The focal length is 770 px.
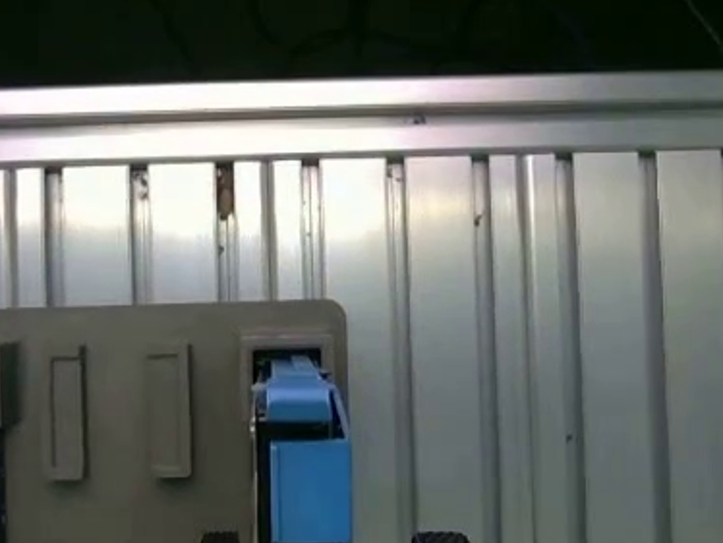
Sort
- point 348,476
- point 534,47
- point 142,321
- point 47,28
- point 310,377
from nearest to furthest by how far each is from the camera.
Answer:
1. point 348,476
2. point 310,377
3. point 142,321
4. point 47,28
5. point 534,47

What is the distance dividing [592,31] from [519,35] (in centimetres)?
11.7

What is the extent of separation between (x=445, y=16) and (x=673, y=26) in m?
0.361

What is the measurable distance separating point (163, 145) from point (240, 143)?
0.118 feet

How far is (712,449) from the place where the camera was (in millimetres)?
379

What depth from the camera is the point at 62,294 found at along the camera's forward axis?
34.4cm

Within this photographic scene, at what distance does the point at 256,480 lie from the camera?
0.199 m

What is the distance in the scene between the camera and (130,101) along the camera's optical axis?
348 millimetres

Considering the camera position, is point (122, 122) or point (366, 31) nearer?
point (122, 122)

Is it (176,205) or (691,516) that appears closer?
(176,205)

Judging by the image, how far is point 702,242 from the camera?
38.1cm

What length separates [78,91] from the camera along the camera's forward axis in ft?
1.133

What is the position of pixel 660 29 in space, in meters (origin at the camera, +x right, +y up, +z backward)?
(0.464, 0.378, -1.246)

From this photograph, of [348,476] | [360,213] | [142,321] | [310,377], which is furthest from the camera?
[360,213]

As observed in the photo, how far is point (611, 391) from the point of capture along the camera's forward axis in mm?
374

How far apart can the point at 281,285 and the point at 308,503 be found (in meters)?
0.171

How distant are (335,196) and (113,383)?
133mm

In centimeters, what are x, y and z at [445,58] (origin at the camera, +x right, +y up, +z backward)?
(12.7, 32.8, -120.2)

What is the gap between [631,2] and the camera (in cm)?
124.4

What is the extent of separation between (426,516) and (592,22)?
3.476 feet

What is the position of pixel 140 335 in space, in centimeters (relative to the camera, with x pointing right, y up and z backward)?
(-10.0, -2.9, -33.7)

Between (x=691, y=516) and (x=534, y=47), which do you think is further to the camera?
(x=534, y=47)

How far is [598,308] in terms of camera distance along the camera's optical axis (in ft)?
1.227
